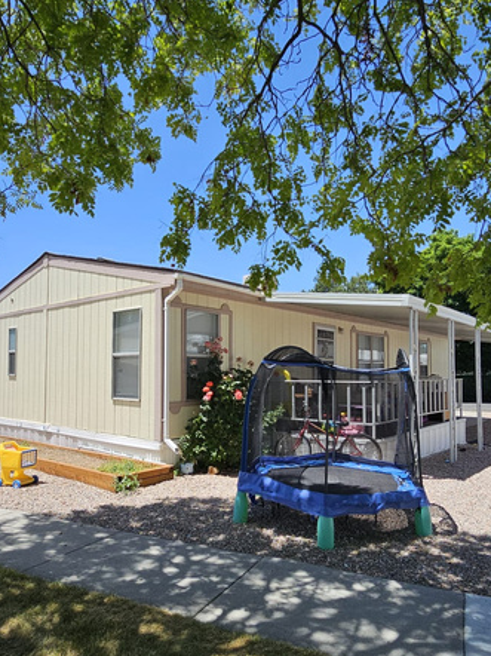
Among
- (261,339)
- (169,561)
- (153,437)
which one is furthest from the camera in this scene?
(261,339)

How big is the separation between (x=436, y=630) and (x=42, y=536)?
161 inches

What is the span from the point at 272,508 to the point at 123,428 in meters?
3.75

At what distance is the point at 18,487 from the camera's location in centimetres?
777

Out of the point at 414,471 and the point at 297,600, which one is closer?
the point at 297,600

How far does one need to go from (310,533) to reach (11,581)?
3.07m

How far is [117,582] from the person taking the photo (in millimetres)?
4174

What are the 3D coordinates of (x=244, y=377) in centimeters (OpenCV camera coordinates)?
(-3, 93, 909)

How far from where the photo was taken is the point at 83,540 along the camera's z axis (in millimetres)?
5268

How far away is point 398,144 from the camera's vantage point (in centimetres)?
449

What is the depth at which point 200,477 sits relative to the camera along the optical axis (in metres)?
8.45

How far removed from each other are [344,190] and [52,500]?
5.64m

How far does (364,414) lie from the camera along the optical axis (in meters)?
9.53

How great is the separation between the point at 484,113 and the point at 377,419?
6704 millimetres

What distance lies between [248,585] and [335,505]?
1.34 meters

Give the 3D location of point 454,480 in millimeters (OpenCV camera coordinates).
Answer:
(3556, 2612, 8470)

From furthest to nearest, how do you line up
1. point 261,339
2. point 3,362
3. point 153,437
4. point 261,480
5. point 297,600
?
1. point 3,362
2. point 261,339
3. point 153,437
4. point 261,480
5. point 297,600

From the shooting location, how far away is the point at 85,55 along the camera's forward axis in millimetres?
4563

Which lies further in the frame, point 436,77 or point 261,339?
point 261,339

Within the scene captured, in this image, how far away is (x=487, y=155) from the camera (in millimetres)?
4156

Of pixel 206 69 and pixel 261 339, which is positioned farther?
pixel 261 339

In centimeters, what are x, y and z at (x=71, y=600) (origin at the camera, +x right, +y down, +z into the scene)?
(-135, 212, 380)

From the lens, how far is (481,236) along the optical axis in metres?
3.92
